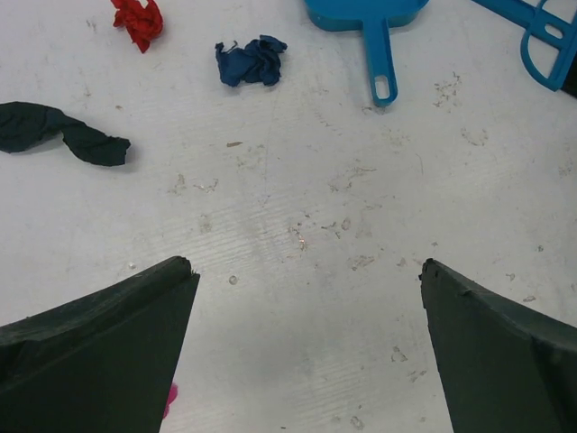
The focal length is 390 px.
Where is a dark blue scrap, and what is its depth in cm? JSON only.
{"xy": [250, 63], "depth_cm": 31.3}
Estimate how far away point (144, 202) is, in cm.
30.6
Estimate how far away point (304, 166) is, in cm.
32.3
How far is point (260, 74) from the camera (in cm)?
31.8
